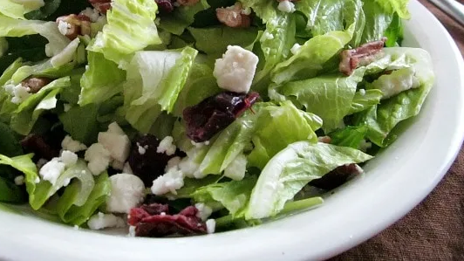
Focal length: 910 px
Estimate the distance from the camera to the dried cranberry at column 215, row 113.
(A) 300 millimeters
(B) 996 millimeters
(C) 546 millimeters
A
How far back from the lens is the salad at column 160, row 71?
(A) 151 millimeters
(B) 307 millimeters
B
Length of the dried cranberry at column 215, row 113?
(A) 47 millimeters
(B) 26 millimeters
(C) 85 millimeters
B
